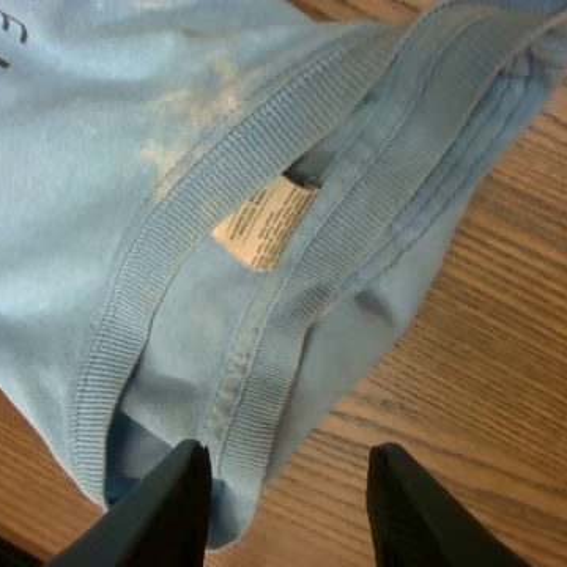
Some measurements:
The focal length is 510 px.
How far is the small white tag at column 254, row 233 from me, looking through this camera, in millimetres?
143 millimetres
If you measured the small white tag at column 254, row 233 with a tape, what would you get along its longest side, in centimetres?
3 centimetres
